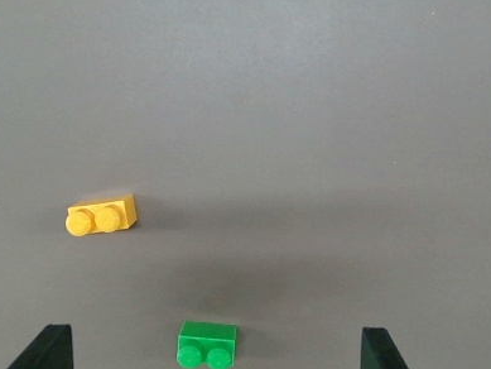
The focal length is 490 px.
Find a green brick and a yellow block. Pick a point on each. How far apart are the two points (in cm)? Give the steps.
Green brick: pixel (205, 343), depth ≈ 53.2 cm
Yellow block: pixel (110, 214), depth ≈ 51.2 cm
Gap across the image ≈ 17.3 cm
Depth gap = 53.2 − 51.2 = 2.0 cm
Total distance = √(gap across the image² + depth gap²) = √(17.3² + 2.0²) = 17.4 cm
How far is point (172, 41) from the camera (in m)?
0.538
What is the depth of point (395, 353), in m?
0.144
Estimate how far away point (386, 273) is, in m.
0.560
